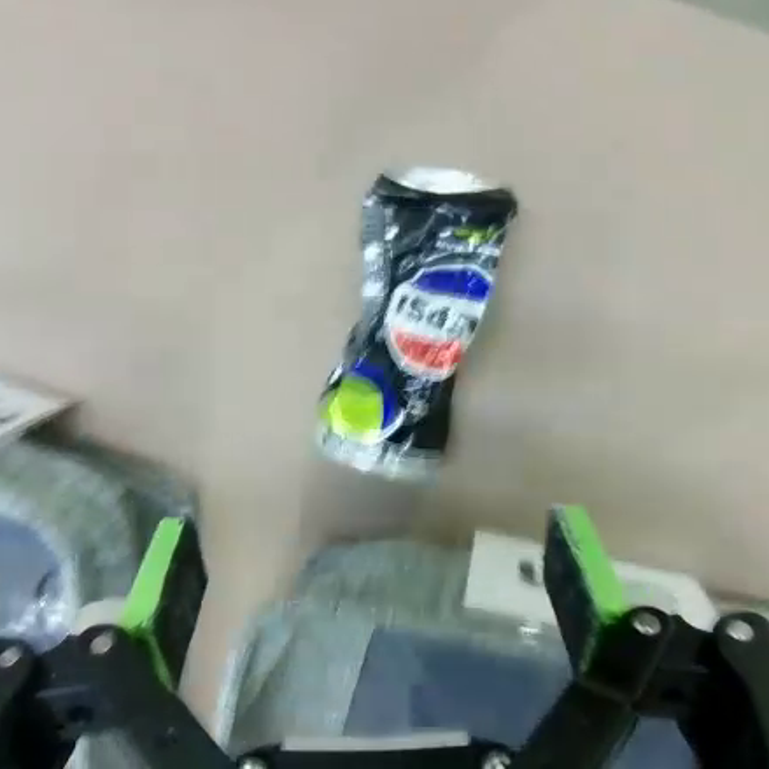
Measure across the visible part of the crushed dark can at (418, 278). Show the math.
Physical span ~ 13.0 cm
Edge pixels: (361, 470), (450, 171)
Span in the image = sqrt((450 - 361)**2 + (470 - 171)**2) = 312 px
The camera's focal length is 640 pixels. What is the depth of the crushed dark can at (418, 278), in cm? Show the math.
Depth = focal length * physical span / span in the image = 640 * 13.0 / 312 = 26.7 cm
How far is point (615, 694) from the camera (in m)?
0.090
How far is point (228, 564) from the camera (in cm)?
31.1
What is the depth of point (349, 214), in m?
0.312
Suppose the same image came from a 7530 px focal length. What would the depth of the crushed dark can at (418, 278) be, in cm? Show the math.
Depth = focal length * physical span / span in the image = 7530 * 13.0 / 312 = 313.8 cm
